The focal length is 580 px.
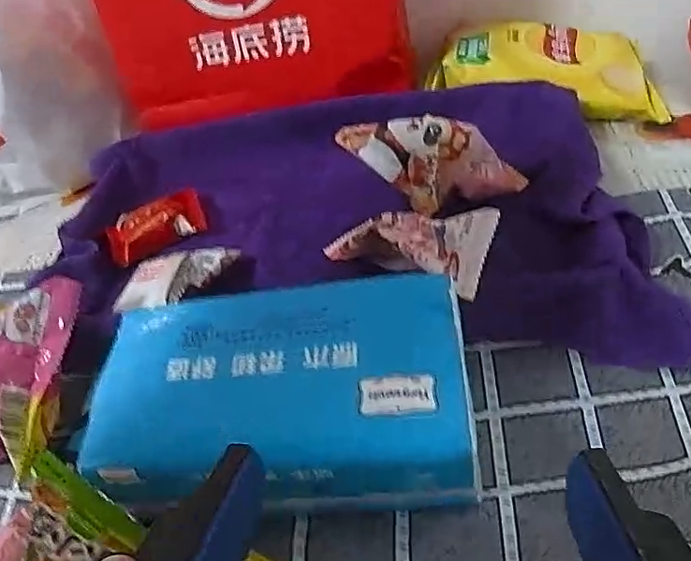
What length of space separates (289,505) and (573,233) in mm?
195

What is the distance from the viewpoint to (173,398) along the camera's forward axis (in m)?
0.21

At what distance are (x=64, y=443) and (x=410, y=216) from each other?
8.69 inches

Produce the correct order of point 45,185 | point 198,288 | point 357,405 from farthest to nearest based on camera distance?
point 45,185, point 198,288, point 357,405

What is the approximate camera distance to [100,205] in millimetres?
392

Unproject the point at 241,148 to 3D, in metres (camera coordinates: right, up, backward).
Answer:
(-0.081, 0.101, -0.430)

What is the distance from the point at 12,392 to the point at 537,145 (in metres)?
0.34

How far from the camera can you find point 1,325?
0.26m

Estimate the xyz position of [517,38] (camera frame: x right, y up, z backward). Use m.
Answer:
(0.136, 0.200, -0.429)

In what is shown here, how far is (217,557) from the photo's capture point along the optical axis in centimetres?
8.4

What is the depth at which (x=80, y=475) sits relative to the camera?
0.21 m

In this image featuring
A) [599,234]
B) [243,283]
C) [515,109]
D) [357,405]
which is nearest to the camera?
[357,405]

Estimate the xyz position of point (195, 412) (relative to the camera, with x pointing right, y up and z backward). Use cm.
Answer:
(-5.7, -4.9, -20.8)

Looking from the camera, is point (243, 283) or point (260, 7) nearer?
point (243, 283)

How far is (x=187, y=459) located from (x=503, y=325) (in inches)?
6.12

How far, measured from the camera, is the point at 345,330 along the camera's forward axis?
0.22 metres

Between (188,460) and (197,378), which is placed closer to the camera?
(188,460)

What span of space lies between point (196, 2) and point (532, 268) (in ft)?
0.99

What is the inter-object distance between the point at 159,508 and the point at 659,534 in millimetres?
202

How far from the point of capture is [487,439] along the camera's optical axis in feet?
0.78

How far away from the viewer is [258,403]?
0.21m

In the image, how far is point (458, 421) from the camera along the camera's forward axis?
0.613 feet

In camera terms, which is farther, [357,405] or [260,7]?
[260,7]
